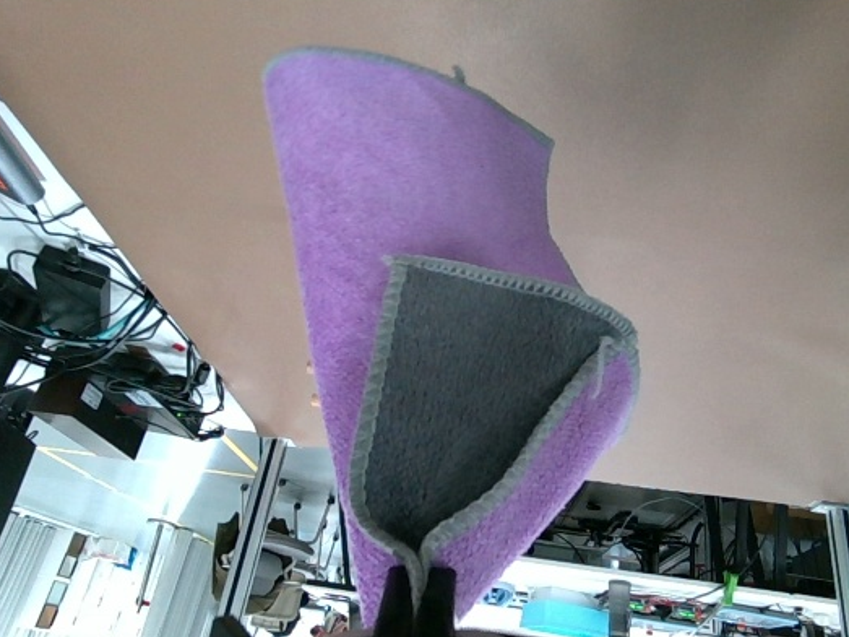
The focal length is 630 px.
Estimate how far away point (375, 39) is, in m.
0.469
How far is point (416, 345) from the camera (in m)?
0.180
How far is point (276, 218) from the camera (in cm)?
67.2
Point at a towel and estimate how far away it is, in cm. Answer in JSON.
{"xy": [478, 381], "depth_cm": 18.1}
